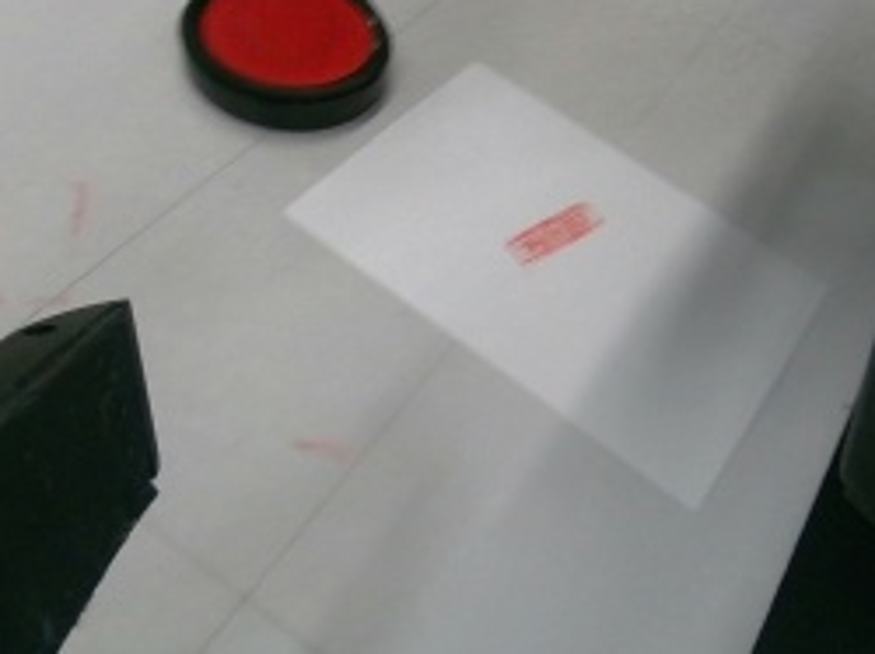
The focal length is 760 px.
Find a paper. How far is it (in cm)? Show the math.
Position in the image: (547, 250)
Edge pixels: (387, 133), (760, 400)
Size in the image = √((760 − 387)² + (400 − 133)²) = 459 px
Physical size ≈ 14.6 cm
Depth = focal length × physical size / size in the image = 760 × 14.6 / 459 = 24.2 cm
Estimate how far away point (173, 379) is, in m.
0.195
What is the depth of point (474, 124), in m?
0.260
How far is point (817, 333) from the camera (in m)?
0.243
